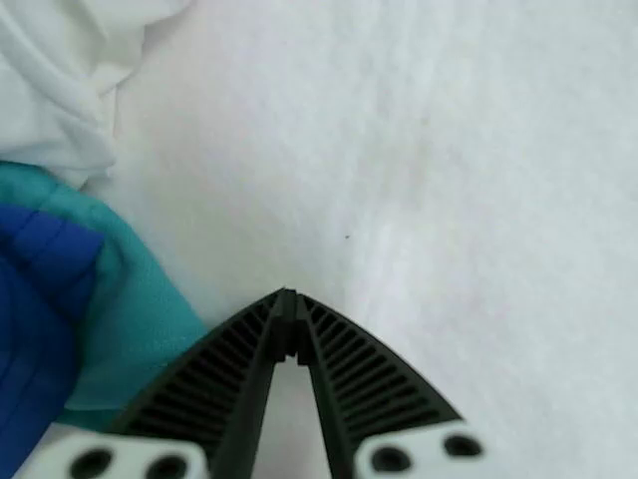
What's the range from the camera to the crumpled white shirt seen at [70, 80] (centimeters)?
10.9 cm
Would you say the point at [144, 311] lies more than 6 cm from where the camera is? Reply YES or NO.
YES
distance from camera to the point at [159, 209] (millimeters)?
145 mm
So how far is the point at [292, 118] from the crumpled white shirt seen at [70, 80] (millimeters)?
58 mm
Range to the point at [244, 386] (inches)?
3.6 in
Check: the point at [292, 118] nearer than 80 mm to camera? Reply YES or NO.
NO
